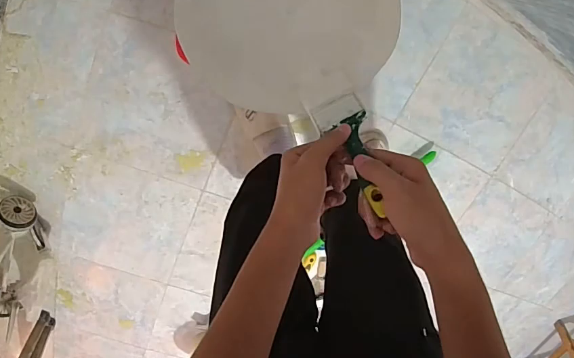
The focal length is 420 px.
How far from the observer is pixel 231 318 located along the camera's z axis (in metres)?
0.379

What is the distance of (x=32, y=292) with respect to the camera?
1.081m

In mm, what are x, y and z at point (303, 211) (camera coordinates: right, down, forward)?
(17, 32, 414)

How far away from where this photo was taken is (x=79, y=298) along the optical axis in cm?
131.2

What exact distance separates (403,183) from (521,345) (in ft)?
6.167

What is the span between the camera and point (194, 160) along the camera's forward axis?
1098mm

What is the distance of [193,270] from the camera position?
1284 millimetres

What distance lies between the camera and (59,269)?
48.56 inches

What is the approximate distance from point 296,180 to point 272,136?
61.9cm

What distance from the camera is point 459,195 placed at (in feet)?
4.008

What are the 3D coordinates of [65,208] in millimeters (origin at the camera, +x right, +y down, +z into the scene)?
(-664, 70, 1124)

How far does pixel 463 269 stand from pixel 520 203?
1.106 meters

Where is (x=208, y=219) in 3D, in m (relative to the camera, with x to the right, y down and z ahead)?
(-0.226, 0.115, 1.179)

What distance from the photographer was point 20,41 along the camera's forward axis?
2.830 ft

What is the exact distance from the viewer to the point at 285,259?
411mm
